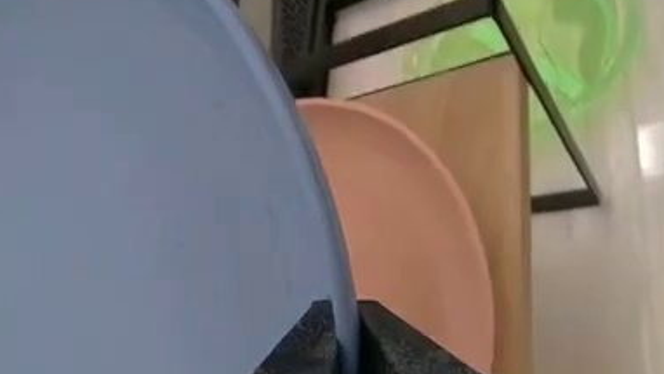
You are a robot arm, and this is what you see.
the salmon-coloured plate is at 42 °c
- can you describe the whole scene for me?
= a big round blue-grey thing like a plate fills the left side, right up close to the camera. behind it there's a round salmon-coloured one on a wooden surface with a black frame. a see-through green object sits near the top right, over a pale, shiny floor.
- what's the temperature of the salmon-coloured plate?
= 42 °c
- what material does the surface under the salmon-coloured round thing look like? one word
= wood
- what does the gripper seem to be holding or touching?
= a blue-grey plate
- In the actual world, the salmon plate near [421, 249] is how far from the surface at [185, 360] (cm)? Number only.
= 8.6
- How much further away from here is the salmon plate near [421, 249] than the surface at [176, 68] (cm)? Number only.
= 6.9
